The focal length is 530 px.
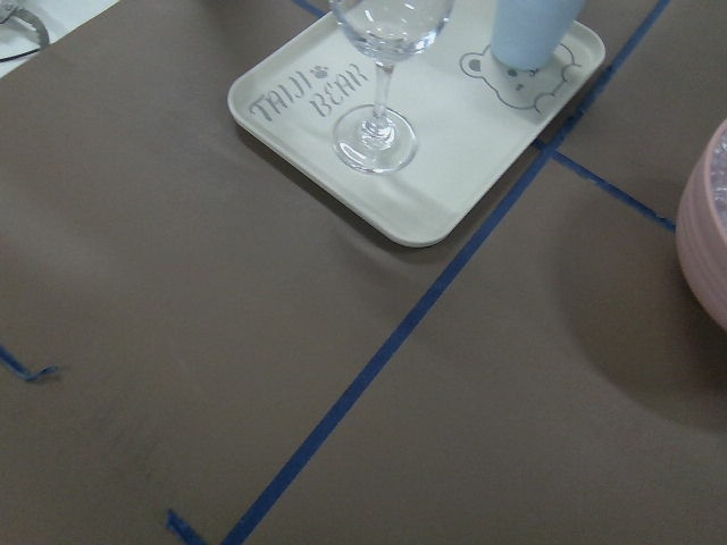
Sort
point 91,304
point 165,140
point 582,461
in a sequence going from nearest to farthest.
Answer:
point 582,461
point 91,304
point 165,140

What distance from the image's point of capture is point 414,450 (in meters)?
0.342

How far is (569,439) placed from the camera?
13.80 inches

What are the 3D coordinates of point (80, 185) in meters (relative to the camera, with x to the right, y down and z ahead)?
(-0.220, -0.070, 0.409)

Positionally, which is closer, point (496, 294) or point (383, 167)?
point (496, 294)

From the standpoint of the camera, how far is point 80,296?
371 mm

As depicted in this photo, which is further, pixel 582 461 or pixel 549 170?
pixel 549 170

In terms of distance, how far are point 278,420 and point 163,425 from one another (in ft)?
0.241

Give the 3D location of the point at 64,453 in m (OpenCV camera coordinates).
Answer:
(-0.186, 0.111, 0.327)

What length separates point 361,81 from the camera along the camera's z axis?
474mm

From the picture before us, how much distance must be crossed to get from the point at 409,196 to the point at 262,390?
7.40 inches

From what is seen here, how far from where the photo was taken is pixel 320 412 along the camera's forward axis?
1.141 ft

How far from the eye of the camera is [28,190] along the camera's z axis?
404mm

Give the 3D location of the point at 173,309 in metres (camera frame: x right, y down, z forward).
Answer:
(-0.134, 0.024, 0.372)

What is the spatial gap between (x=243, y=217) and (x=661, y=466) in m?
0.341

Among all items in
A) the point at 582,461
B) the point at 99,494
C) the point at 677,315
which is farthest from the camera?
the point at 677,315

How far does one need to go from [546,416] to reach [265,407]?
18.9 cm

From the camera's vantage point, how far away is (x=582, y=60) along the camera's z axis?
19.71 inches

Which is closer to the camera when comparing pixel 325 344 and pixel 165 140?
pixel 325 344

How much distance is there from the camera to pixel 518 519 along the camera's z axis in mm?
328

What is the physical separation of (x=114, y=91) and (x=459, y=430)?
393 millimetres

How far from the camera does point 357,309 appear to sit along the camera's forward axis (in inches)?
15.00

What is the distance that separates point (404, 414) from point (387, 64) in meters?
0.234
